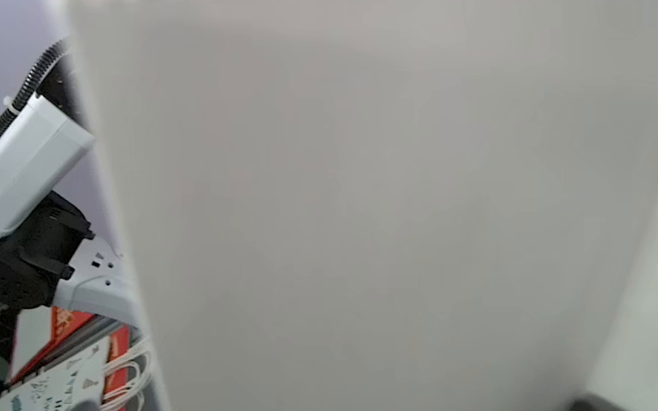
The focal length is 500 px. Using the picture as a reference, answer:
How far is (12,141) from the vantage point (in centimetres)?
34.9

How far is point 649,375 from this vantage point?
82mm

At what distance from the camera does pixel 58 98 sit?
32.2cm

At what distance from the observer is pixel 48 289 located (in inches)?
19.18

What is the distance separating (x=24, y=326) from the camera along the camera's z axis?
1.062m

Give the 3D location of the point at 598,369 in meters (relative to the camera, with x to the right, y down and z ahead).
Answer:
(0.045, 0.025, 0.087)

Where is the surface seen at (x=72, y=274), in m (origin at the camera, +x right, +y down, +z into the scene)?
(-0.254, 0.061, 0.502)

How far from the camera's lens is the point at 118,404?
2.572ft

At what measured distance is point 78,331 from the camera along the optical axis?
96.3 cm

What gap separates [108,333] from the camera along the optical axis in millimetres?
922

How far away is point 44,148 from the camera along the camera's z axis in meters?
0.347
